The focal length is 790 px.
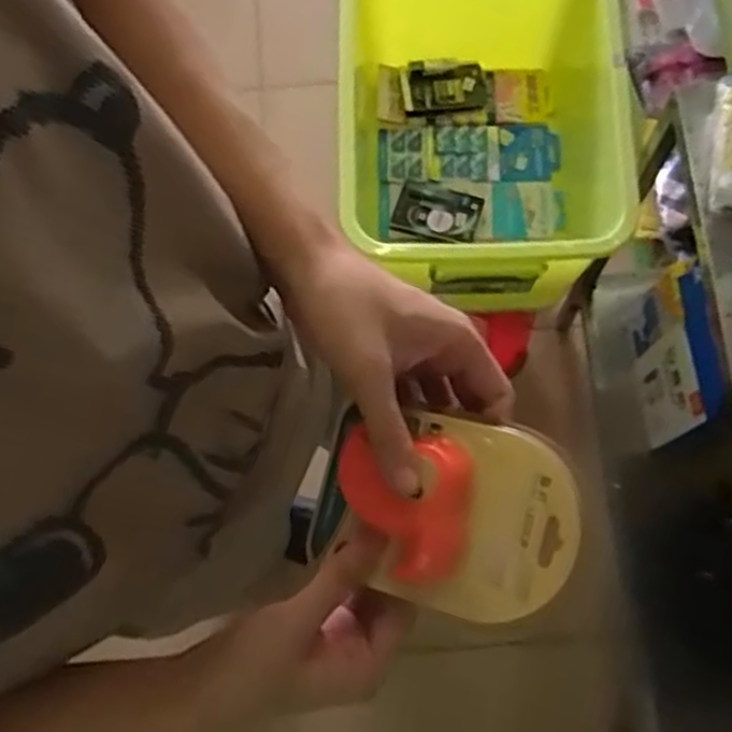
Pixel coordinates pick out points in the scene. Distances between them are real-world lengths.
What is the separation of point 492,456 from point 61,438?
0.705 ft

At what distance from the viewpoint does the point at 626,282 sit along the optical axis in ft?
4.60

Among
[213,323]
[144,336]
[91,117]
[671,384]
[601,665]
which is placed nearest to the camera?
[91,117]

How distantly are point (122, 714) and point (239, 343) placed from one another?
0.21 m

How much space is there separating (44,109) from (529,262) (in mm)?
802

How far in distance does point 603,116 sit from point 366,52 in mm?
407

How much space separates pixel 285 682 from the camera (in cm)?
42.7

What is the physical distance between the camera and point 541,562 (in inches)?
15.80

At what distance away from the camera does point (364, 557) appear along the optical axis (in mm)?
439

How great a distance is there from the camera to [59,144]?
0.949 ft

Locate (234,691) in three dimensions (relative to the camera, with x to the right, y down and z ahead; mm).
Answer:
(-72, 180, 428)

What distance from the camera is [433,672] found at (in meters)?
1.47

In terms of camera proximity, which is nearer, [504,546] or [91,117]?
[91,117]

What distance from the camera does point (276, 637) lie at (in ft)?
1.42

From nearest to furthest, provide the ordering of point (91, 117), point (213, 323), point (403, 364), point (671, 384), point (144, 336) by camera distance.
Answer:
point (91, 117) < point (144, 336) < point (213, 323) < point (403, 364) < point (671, 384)

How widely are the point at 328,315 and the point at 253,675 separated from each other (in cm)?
20.2

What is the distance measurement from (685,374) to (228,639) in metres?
0.90

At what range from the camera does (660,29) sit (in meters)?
1.64

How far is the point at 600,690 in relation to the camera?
4.550 feet

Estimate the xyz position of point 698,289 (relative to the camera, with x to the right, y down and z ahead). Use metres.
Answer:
(0.474, -0.107, 1.114)

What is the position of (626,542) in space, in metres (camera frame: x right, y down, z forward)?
(0.490, 0.333, 1.453)

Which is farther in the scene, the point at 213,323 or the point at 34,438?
the point at 213,323

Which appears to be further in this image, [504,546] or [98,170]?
[504,546]
